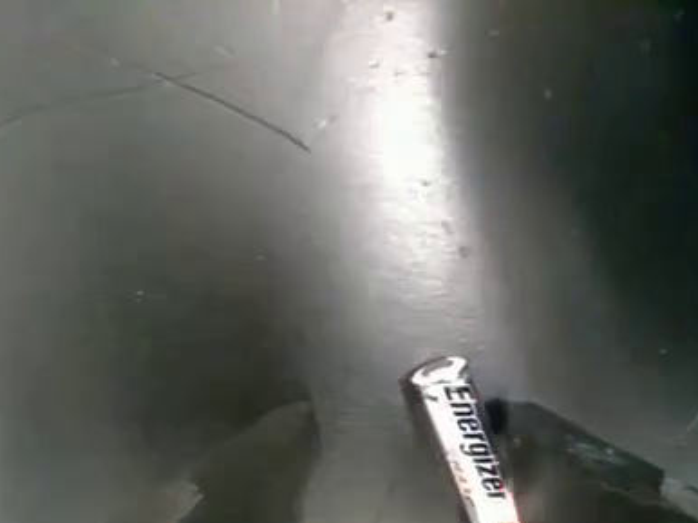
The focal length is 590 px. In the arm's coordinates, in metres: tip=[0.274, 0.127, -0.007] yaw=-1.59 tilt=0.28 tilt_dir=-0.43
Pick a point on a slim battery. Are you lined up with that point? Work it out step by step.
Slim battery: at (442, 397)
Where the gripper would land: (399, 421)
Error right in the picture ≈ 0.008 m
Error up in the picture ≈ 0.005 m
Picture right, in the arm's axes = (cos(yaw), sin(yaw)) = (cos(-1.59), sin(-1.59)) = (-0.019, -1.000)
Picture up, in the arm's axes = (-sin(yaw), cos(yaw)) = (1.000, -0.019)
Move = error right × picture right + error up × picture up = 0.008 × (-0.019, -1.000) + 0.005 × (1.000, -0.019) = (0.005, -0.008) m
Goal = tip + move = (0.274, 0.127) + (0.005, -0.008) = (0.279, 0.119) m
Length of the move = √(0.005² + (-0.008)²) = 0.009 m
Lined up (within 0.02 m)? 0.009 < 0.02, so yes
